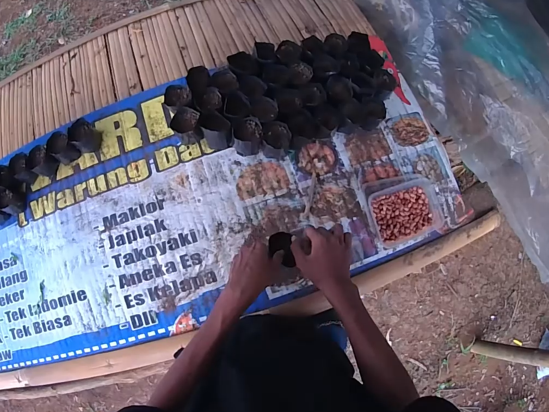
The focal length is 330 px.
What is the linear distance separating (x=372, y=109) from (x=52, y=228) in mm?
784

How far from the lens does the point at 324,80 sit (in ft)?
2.336

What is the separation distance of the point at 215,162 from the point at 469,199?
0.636m

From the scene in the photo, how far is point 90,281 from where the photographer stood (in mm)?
637

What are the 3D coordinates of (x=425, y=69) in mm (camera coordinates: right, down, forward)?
(511, -450, 963)

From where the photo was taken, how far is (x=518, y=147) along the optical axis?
33.52 inches

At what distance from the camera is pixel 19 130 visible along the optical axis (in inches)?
28.00

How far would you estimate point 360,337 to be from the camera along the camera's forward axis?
47.1 cm

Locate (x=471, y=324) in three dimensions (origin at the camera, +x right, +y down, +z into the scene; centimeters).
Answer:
(103.2, 59.0, 142.2)

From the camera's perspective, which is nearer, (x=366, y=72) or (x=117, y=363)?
(x=117, y=363)

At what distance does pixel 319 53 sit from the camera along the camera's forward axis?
723mm

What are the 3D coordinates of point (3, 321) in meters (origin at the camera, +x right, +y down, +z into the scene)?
(-0.669, 0.288, 0.589)

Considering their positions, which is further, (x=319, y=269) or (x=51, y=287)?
(x=51, y=287)

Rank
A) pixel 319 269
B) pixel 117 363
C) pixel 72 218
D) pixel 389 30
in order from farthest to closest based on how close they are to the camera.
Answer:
pixel 389 30
pixel 72 218
pixel 117 363
pixel 319 269

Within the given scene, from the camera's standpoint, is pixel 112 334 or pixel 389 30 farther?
pixel 389 30

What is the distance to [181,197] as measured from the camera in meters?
0.690

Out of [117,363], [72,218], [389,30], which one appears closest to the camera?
[117,363]

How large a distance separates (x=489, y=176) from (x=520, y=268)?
98.7cm

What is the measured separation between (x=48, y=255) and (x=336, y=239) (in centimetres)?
63.7

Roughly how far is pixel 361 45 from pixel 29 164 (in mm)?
855

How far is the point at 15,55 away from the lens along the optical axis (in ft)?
6.065

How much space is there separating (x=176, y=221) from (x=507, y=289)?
1777 mm

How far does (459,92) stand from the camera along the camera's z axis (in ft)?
3.167
